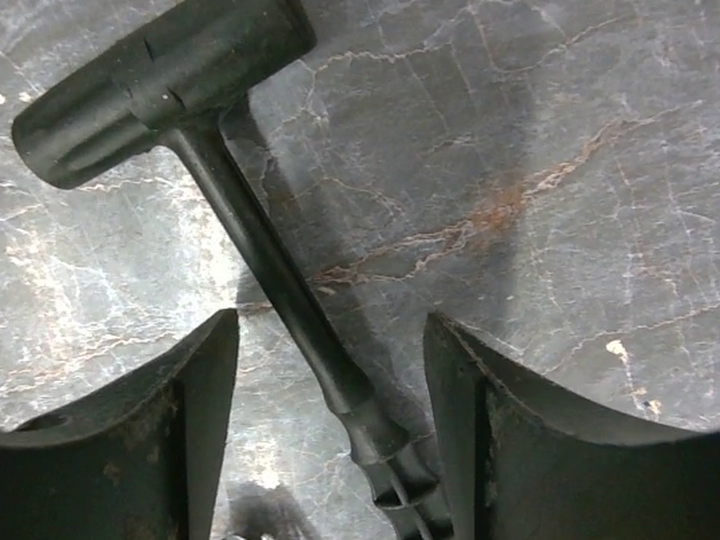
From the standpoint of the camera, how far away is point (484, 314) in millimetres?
153

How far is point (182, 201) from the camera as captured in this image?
144 millimetres

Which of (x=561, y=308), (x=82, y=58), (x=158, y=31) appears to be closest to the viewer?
(x=158, y=31)

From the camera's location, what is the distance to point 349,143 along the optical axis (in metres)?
0.14

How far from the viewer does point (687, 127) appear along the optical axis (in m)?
0.13

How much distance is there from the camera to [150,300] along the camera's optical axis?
0.16 metres

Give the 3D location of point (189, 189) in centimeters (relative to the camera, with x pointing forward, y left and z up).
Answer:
(14.2, 4.7, 2.2)

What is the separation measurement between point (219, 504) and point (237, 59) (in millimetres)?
156

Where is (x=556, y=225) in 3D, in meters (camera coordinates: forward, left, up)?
(0.141, -0.052, 0.012)

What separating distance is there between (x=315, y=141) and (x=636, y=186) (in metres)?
0.08

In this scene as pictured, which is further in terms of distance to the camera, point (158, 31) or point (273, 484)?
point (273, 484)

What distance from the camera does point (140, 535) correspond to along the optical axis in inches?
2.88

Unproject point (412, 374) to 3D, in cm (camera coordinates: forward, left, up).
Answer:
(16.3, -1.6, -3.2)

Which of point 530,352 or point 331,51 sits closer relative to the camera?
point 331,51

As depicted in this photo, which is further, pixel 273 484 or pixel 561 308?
pixel 273 484

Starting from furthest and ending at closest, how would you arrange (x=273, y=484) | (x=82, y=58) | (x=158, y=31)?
1. (x=273, y=484)
2. (x=82, y=58)
3. (x=158, y=31)

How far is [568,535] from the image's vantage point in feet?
0.21

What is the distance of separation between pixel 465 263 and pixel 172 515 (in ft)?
0.31

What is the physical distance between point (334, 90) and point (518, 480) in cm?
9.7

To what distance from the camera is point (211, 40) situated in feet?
0.35

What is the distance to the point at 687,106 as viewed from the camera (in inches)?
5.02

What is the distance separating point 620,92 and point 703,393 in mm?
95
